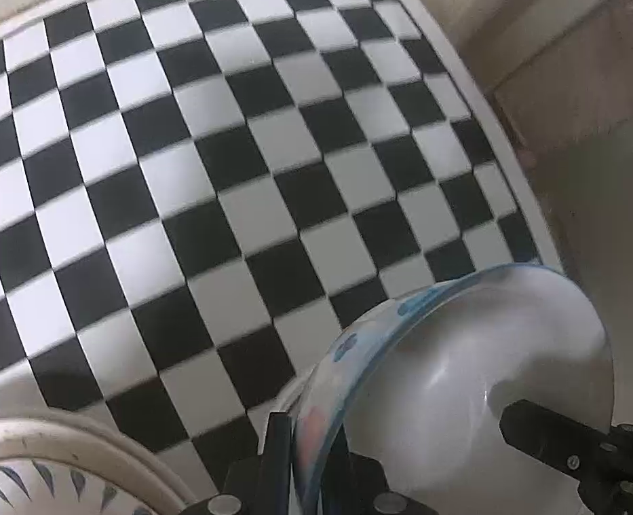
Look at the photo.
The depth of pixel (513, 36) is 35.6 centimetres.
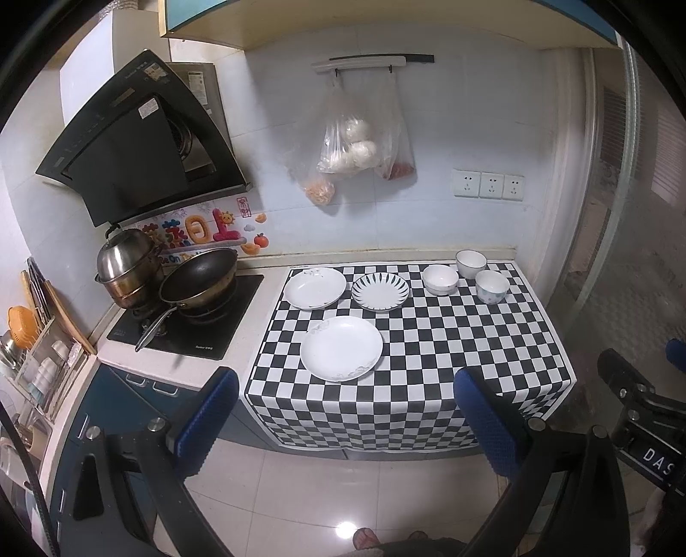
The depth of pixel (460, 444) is 67.2 centimetres.
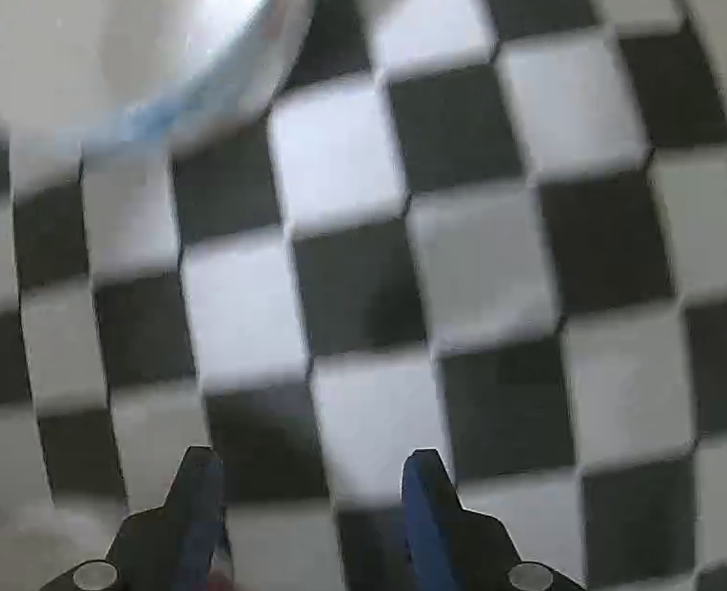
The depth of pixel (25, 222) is 20.5 centimetres.
